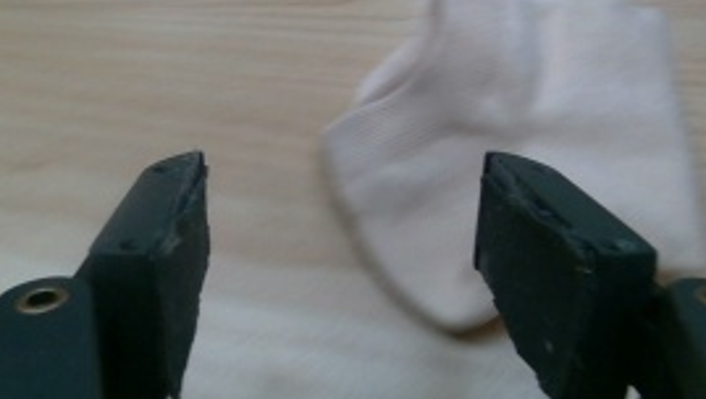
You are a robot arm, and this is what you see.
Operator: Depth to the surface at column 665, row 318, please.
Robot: The surface at column 665, row 318 sits about 2.8 in away.
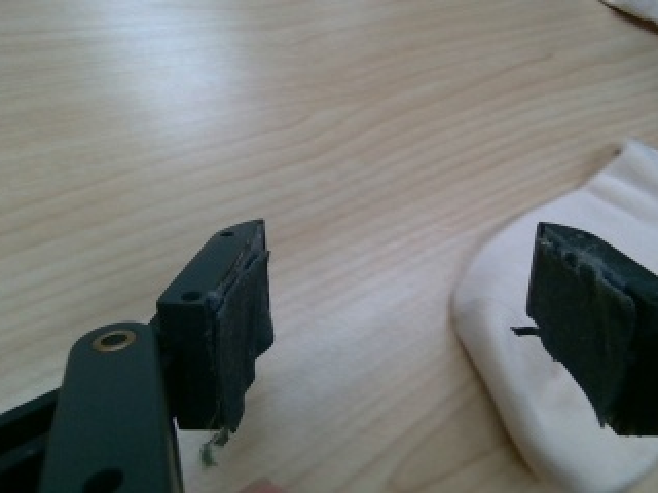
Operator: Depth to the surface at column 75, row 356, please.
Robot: The surface at column 75, row 356 sits about 2.6 in away.
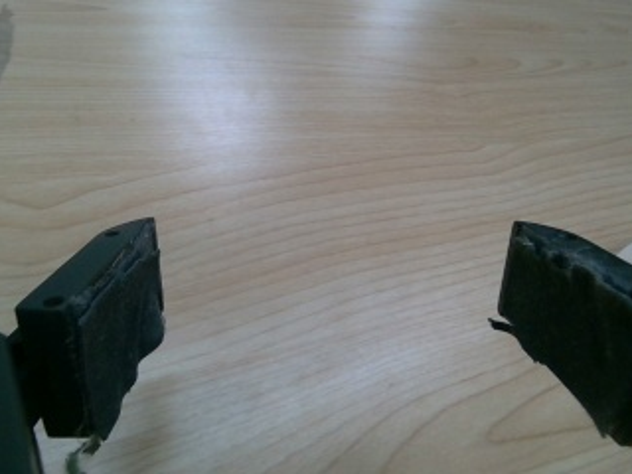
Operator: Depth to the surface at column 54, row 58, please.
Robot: The surface at column 54, row 58 sits about 8.0 in away.
